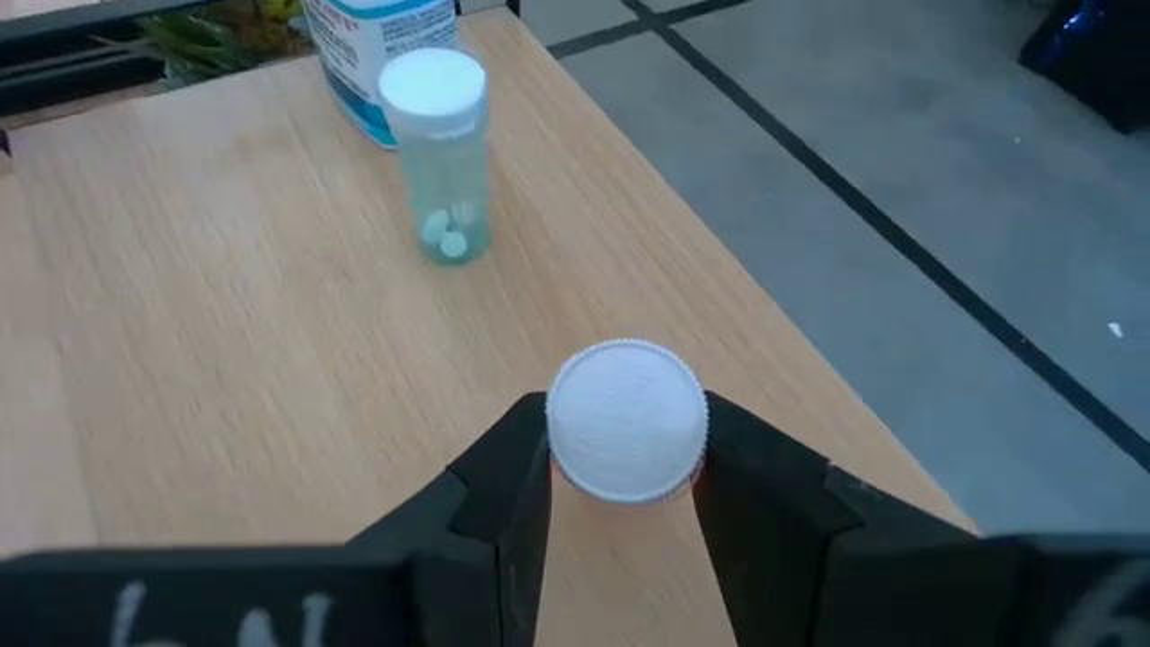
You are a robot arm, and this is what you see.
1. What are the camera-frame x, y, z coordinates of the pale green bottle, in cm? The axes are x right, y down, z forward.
-3.5, -3.8, 15.2
